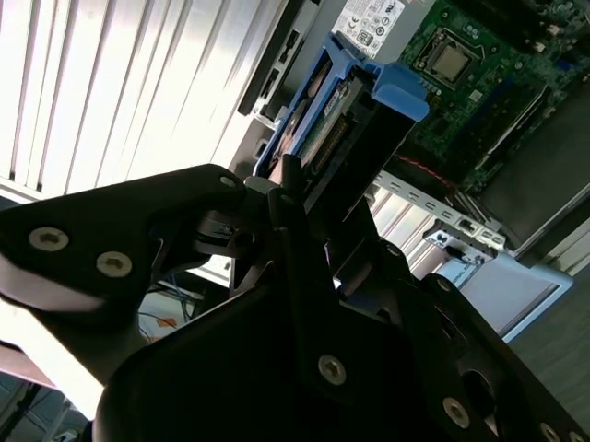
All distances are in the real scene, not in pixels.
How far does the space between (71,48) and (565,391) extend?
9.422 ft

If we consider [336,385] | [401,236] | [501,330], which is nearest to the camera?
[336,385]

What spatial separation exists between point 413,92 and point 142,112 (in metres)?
0.468

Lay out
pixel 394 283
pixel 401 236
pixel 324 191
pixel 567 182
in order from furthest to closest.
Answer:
pixel 401 236 → pixel 567 182 → pixel 324 191 → pixel 394 283

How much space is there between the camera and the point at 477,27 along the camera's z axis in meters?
0.414

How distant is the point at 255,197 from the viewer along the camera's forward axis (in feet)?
0.387

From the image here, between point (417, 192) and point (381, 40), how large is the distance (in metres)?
0.143

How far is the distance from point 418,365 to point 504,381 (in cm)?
3.6

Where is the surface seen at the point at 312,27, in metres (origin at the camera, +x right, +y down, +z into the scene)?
(0.015, -0.157, 0.296)

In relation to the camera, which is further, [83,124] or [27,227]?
[83,124]

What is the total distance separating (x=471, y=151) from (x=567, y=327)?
1.992 metres

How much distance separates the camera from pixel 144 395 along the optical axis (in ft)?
0.183

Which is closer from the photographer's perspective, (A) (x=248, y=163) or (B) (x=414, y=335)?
(B) (x=414, y=335)

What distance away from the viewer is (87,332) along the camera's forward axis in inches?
2.70

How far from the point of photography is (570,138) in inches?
16.62

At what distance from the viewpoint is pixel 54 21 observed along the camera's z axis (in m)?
0.440

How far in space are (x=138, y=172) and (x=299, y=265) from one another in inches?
20.52

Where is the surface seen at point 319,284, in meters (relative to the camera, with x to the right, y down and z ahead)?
(0.006, 0.015, 0.087)

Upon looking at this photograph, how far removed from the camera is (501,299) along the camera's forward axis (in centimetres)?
63.0

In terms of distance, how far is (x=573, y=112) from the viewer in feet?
1.424

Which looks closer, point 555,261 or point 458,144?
point 458,144

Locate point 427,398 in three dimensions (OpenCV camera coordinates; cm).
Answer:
(2.6, 3.5, 7.1)

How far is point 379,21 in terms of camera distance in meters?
0.293
